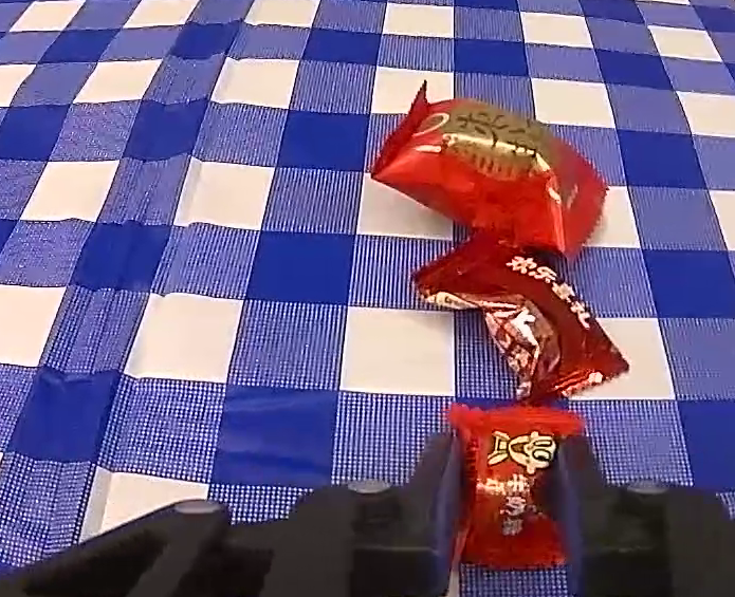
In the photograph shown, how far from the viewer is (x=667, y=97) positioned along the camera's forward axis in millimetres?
271

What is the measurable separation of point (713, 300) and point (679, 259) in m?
0.02

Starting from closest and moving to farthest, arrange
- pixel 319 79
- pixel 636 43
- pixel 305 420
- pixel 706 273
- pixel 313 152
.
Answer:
pixel 305 420 < pixel 706 273 < pixel 313 152 < pixel 319 79 < pixel 636 43

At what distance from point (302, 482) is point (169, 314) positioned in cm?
6.1

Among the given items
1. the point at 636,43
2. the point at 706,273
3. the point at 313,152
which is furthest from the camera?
the point at 636,43

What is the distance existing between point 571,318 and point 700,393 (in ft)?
0.13

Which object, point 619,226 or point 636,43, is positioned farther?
point 636,43

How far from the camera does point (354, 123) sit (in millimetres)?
258

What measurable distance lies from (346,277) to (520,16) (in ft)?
0.53

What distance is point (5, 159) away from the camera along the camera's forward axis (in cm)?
25.0

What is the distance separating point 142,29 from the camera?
0.30m

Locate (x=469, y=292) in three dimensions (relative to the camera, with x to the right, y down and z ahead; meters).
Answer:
(0.025, -0.002, 0.194)

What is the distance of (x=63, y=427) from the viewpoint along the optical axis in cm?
18.2

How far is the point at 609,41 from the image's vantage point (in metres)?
0.30

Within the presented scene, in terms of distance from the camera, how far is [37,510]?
0.17 meters

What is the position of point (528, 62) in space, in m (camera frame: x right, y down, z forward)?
(0.059, -0.089, 0.283)

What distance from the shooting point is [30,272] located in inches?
8.49

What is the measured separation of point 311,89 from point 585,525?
20.6 centimetres

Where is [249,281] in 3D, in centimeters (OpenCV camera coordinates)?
(-3.2, -0.4, 21.4)

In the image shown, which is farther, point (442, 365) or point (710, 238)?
point (710, 238)

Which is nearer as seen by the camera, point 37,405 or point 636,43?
point 37,405

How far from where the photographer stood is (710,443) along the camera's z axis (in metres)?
0.18

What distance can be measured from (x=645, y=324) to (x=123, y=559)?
157 mm
